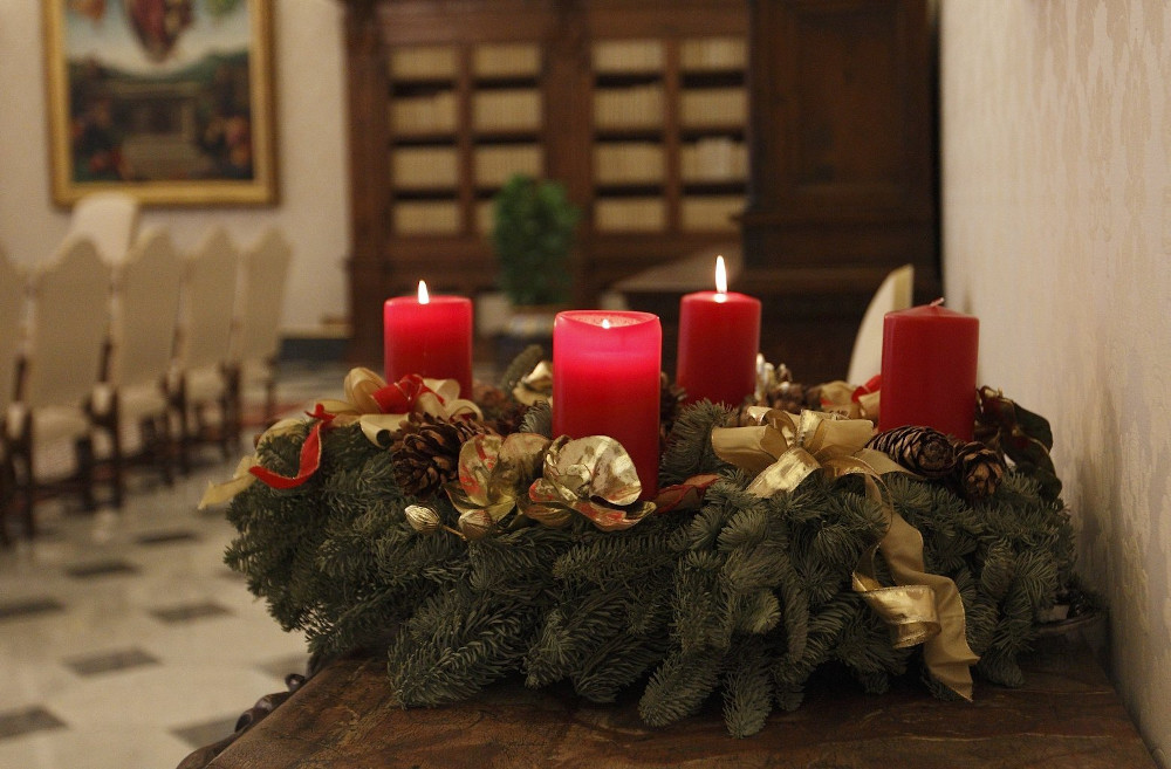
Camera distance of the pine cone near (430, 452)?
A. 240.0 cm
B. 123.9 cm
B
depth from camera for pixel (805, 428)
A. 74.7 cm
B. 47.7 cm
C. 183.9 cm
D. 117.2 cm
D
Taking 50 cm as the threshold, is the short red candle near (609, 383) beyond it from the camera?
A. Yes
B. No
A
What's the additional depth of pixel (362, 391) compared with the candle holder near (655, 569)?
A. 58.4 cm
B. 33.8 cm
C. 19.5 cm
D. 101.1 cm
C
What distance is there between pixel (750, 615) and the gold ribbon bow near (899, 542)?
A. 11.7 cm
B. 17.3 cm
A
